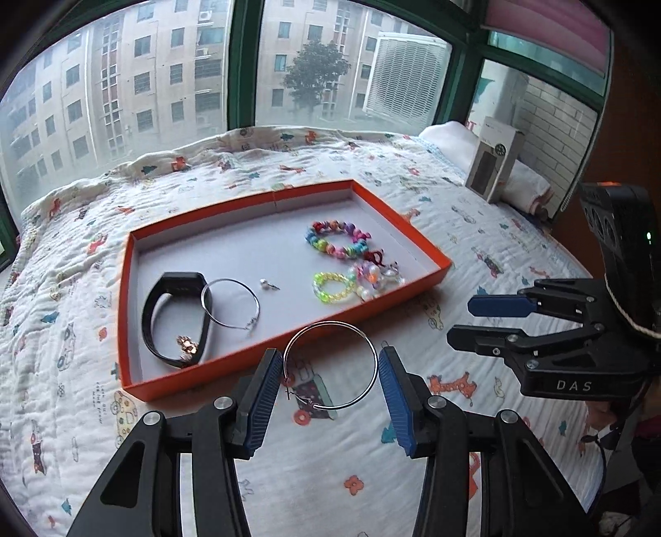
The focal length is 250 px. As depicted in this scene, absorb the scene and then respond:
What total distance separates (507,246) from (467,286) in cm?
16.5

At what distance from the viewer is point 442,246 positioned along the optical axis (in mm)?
308

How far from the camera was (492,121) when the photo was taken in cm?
34.3

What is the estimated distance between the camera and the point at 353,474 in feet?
0.43

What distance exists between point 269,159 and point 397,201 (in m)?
0.24

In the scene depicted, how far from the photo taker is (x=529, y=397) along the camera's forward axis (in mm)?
172

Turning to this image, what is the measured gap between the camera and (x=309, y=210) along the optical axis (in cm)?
31.5

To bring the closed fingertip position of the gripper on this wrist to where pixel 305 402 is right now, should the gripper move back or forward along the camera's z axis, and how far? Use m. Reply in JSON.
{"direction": "forward", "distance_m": 0.033}

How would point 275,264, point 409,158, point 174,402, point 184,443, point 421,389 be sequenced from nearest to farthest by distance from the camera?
point 184,443
point 421,389
point 174,402
point 275,264
point 409,158

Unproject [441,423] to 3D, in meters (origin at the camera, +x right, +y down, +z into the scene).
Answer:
(0.034, 0.043, 0.066)

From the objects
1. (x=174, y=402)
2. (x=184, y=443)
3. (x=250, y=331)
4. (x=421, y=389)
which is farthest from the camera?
(x=250, y=331)

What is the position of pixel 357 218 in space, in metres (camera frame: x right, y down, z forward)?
(0.034, -0.088, 0.315)

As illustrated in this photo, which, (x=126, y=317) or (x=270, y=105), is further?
(x=270, y=105)

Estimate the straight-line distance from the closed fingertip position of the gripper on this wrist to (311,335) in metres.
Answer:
0.05

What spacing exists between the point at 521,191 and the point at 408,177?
0.930 feet

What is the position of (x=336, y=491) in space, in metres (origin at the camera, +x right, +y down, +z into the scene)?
(0.004, 0.129, 0.123)

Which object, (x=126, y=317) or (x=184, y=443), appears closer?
(x=184, y=443)

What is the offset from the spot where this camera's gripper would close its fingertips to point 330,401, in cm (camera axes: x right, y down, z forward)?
(0.0, 4.5, 3.6)

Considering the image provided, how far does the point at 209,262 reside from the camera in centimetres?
23.7

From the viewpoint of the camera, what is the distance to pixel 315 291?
22.5cm

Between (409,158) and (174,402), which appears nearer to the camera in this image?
(174,402)

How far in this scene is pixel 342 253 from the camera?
256mm

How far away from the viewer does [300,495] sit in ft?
0.39

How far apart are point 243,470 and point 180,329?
12.3 cm

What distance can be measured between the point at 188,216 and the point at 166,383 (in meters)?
0.19

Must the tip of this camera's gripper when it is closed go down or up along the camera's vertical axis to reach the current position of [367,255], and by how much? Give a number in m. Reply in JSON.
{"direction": "up", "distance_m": 0.067}
